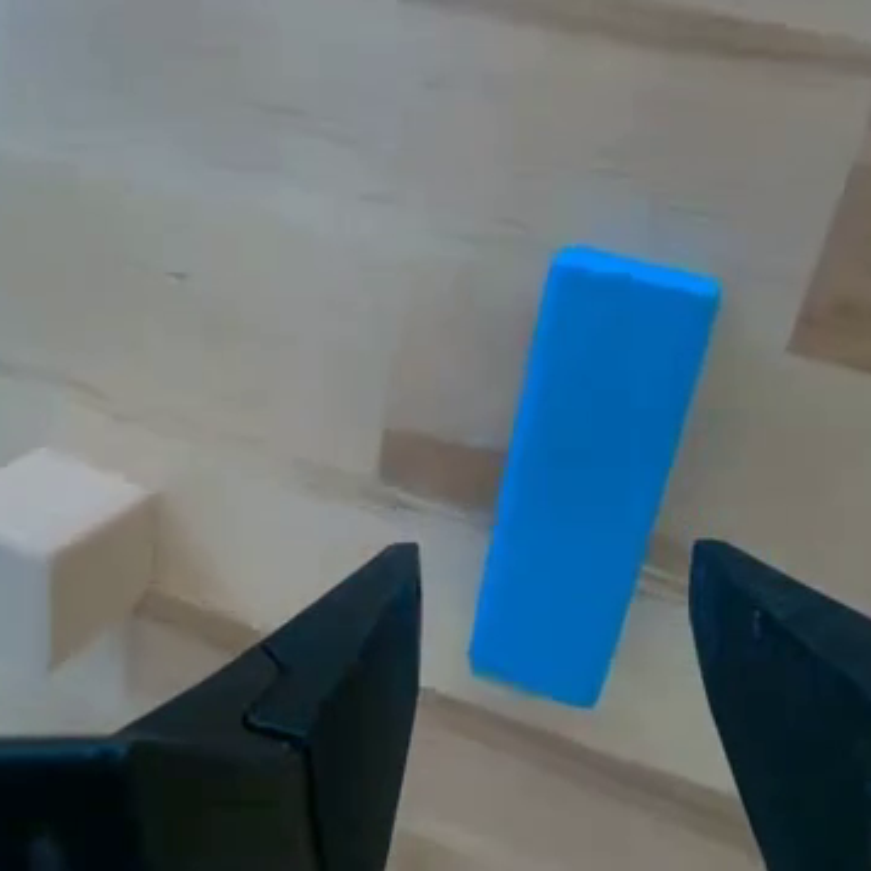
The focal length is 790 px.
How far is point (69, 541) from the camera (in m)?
0.15
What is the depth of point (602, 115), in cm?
11.7
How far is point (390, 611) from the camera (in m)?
0.09
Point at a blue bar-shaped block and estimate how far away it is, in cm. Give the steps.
Position in the image: (628, 312)
Edges: (510, 453), (660, 496)
Size in pixels = sqrt((660 - 510)^2 + (496 - 453)^2) = 156 px
Real size: about 2.4 cm
Depth = focal length * real size / size in pixels = 790 * 2.4 / 156 = 12.2 cm
